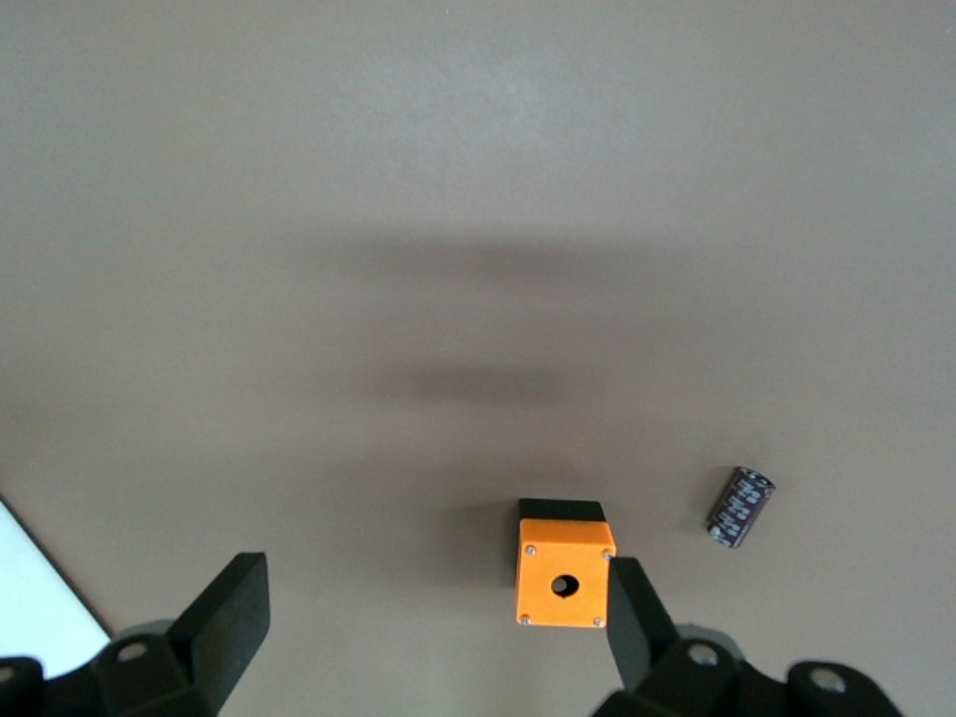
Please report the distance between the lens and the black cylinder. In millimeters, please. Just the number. 467
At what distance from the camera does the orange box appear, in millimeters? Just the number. 460
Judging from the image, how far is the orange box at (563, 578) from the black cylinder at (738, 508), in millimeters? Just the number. 153
